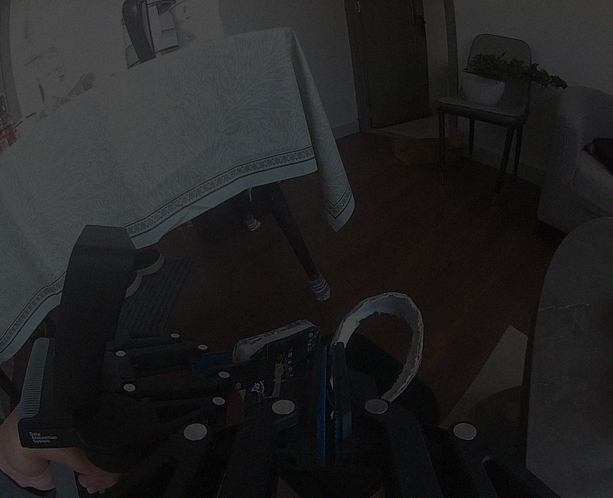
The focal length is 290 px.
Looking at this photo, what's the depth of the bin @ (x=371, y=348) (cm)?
40.1cm
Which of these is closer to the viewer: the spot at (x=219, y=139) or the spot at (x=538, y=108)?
the spot at (x=219, y=139)
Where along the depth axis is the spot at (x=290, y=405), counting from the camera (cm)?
7.6cm
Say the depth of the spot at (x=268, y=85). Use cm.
42.5cm
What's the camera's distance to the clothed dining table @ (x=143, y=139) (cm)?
35.6cm
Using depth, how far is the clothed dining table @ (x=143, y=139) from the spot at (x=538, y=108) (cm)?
163.9cm
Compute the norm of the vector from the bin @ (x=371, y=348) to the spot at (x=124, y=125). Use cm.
50.1cm
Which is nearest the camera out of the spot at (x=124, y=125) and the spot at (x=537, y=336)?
the spot at (x=537, y=336)
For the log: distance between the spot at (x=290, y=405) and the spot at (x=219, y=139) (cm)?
45.2cm
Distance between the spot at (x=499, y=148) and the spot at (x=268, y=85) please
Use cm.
151.0cm
